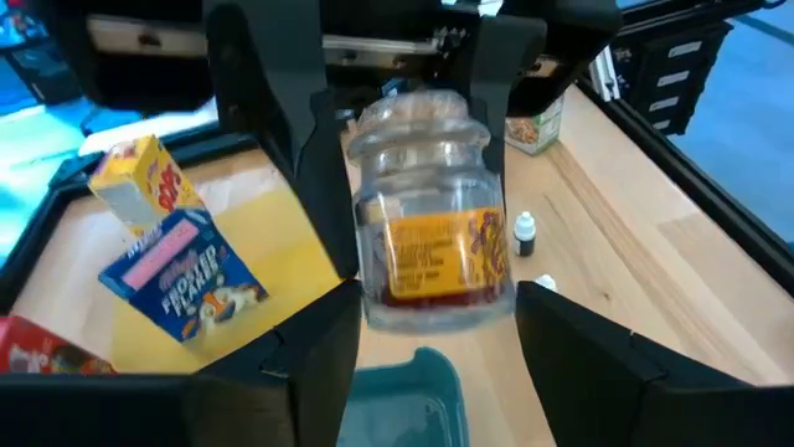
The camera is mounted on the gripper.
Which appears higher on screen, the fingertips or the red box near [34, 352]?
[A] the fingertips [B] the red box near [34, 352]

A

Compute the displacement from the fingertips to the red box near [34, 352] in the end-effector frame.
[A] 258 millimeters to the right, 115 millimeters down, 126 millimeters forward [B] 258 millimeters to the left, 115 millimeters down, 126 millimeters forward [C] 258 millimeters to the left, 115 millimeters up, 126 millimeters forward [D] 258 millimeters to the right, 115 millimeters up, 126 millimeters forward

B

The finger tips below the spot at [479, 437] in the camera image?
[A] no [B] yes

A

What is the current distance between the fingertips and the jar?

26 millimeters

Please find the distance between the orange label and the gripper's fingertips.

18 millimeters

